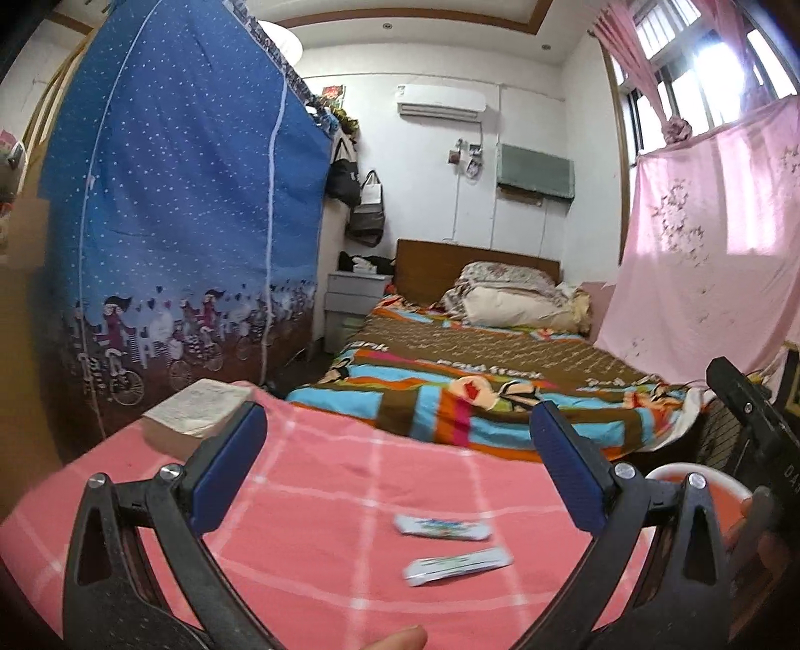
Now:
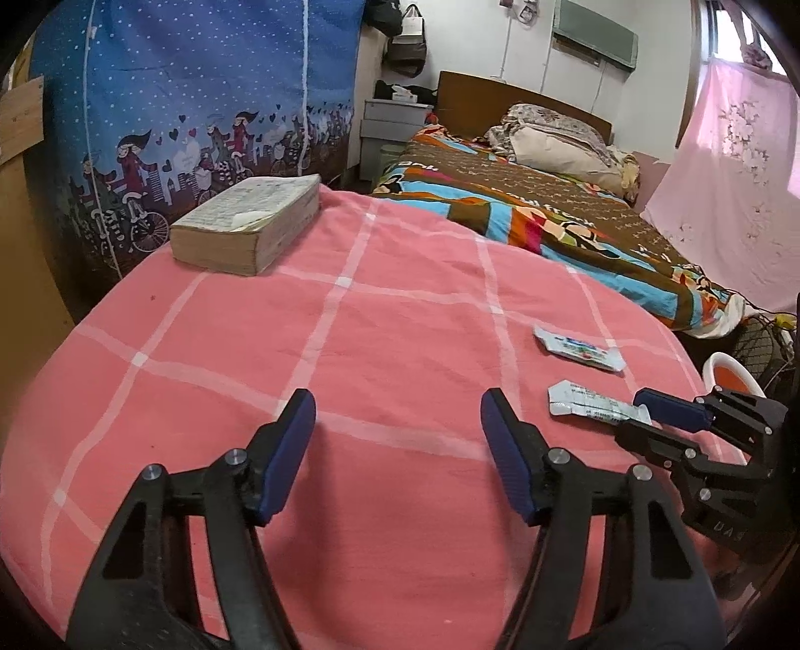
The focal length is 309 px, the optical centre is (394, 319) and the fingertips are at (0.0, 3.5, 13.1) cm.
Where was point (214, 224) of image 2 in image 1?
[172, 423]
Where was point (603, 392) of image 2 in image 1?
[456, 559]
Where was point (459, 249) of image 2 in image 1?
[354, 452]
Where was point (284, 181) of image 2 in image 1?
[227, 389]
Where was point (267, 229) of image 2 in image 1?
[208, 435]
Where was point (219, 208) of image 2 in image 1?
[177, 408]
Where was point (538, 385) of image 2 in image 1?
[388, 558]
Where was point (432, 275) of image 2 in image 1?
[324, 476]
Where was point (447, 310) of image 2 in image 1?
[328, 504]
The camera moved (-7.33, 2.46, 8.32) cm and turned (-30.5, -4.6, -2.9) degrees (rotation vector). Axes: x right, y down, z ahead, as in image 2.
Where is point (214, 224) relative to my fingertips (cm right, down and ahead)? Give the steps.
Match in image 1: (172, 423)
Lens distortion: too large to triangulate
Estimated depth ≈ 19.3 cm
Right of the camera ≈ -13.4 cm
Down from the camera ≈ -7.1 cm
Offset = (right, down, depth) − fingertips = (-13.4, -7.1, 19.3) − (0.0, 3.5, 13.1) = (-13.4, -10.6, 6.2) cm
If I closed now, would that point be between the fingertips? no
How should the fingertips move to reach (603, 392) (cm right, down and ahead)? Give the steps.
Match in image 1: (456, 559)
Lens distortion: too large to triangulate
Estimated depth ≈ 15.6 cm
Right of the camera ≈ 13.0 cm
Down from the camera ≈ 4.6 cm
Offset = (right, down, depth) − fingertips = (13.0, 4.6, 15.6) − (0.0, 3.5, 13.1) = (13.0, 1.1, 2.5) cm
If I closed now, would that point be between the fingertips? no
